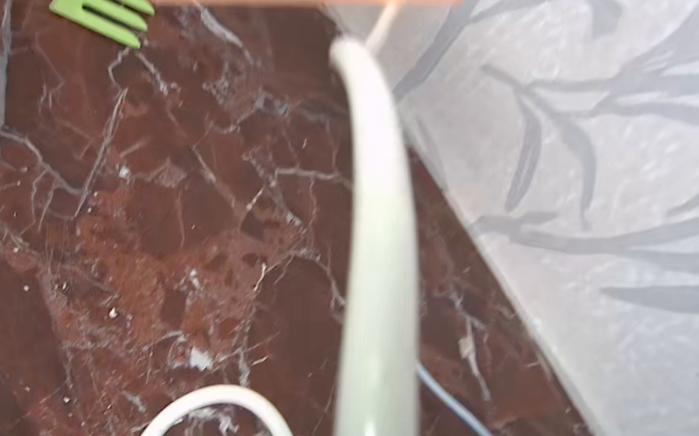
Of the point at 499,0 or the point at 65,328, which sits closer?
the point at 65,328

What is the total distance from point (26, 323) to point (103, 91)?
217mm

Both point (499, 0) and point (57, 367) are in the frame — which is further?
point (499, 0)

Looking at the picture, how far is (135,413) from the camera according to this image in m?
0.414

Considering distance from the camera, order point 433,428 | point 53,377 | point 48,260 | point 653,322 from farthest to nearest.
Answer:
point 653,322 → point 433,428 → point 48,260 → point 53,377

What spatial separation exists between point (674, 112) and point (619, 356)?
27.3cm

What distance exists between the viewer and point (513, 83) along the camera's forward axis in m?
0.618

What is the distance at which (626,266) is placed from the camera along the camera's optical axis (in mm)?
595

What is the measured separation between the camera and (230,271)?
498mm

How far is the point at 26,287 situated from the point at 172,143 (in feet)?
0.585

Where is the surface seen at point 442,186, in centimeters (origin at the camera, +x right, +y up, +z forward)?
(12.4, 4.2, 70.7)

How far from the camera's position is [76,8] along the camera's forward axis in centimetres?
52.5

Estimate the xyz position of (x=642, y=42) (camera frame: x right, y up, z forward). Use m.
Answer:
(0.289, 0.163, 0.511)

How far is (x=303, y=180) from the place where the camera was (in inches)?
23.06

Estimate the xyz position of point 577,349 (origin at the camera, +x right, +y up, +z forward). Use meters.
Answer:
(0.278, -0.147, 0.667)

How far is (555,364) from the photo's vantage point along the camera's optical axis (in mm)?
677

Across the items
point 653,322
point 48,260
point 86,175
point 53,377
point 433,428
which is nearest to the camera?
point 53,377

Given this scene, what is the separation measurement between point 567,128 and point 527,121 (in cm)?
4.8

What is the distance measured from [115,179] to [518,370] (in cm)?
47.1

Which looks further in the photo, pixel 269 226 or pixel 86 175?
pixel 269 226

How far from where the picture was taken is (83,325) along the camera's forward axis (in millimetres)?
420

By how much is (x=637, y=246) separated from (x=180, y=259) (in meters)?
0.474

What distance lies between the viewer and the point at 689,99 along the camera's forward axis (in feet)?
1.641
